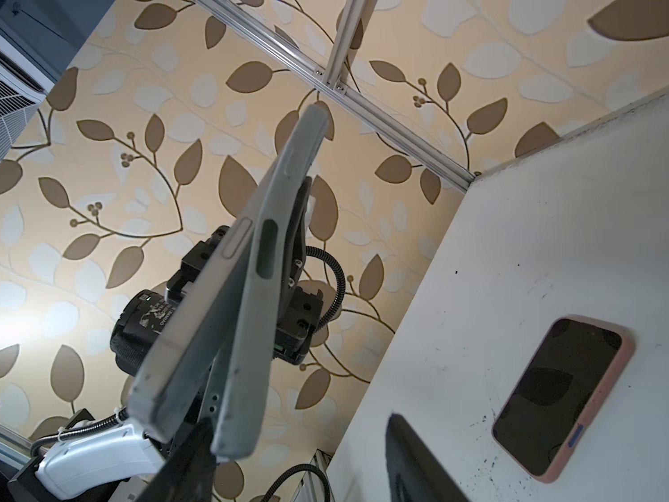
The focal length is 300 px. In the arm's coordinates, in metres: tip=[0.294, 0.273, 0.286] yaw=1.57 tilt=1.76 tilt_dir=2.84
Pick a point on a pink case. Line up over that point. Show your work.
Pink case: pixel (604, 386)
Spot straight below the gripper: below the image
Offset right in the image ≈ 0.088 m
Offset up in the image ≈ 0.164 m
Image right, in the arm's axes = (cos(yaw), sin(yaw)) = (cos(1.57), sin(1.57)) = (0.001, 1.000)
Image up, in the arm's axes = (-sin(yaw), cos(yaw)) = (-1.000, 0.001)
Move = offset right × image right + offset up × image up = 0.088 × (0.001, 1.000) + 0.164 × (-1.000, 0.001) = (-0.164, 0.088) m
Target = tip + move = (0.294, 0.273) + (-0.164, 0.088) = (0.130, 0.361) m
Distance to move = √((-0.164)² + 0.088²) = 0.186 m
Already lined up (within 0.02 m)? 0.186 ≥ 0.02, so no
